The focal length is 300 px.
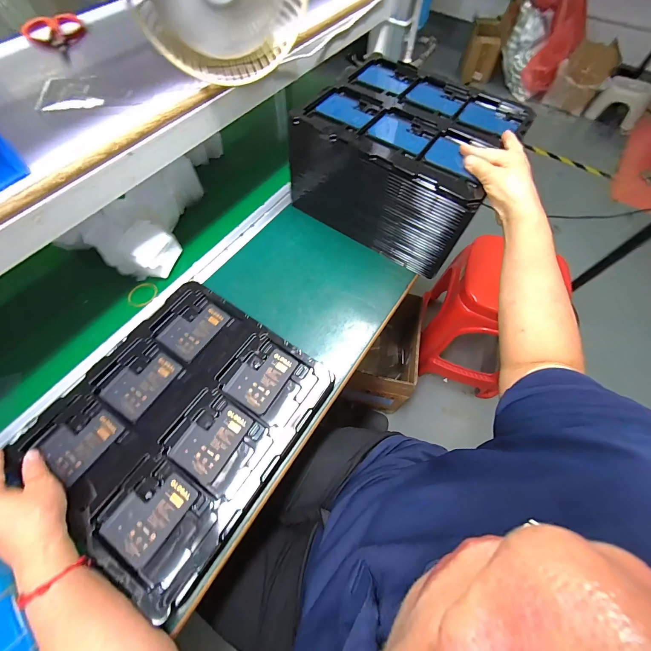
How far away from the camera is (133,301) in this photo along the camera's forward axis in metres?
0.510

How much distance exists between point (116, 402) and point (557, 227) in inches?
88.23

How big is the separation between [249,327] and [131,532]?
0.913ft

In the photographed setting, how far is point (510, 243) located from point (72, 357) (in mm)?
675

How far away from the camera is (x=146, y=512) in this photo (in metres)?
0.351

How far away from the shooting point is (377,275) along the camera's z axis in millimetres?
555

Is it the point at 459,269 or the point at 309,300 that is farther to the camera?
the point at 459,269

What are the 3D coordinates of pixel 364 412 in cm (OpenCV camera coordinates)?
(14.6, 32.1, 112.2)

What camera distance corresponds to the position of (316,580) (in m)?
0.336

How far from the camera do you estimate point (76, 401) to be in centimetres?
40.2

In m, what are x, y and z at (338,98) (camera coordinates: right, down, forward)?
(0.021, -0.383, 0.511)

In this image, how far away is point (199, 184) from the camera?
0.610m

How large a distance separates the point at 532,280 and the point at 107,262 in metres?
0.638

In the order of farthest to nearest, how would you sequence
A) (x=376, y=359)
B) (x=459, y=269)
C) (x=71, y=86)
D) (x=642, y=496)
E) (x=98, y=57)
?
(x=376, y=359) → (x=459, y=269) → (x=98, y=57) → (x=71, y=86) → (x=642, y=496)

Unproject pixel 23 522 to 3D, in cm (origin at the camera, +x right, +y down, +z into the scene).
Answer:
(-30.6, 20.0, 30.7)

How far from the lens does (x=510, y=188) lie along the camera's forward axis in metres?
0.389

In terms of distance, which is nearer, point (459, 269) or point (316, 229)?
point (316, 229)

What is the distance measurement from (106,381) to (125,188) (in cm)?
25.5

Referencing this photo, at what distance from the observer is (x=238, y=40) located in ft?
1.249

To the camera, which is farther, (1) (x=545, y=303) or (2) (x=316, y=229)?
(2) (x=316, y=229)

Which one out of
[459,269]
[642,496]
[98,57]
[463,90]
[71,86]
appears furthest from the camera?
[459,269]

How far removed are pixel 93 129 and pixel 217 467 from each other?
43.3 cm

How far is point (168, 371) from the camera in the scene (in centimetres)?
42.6
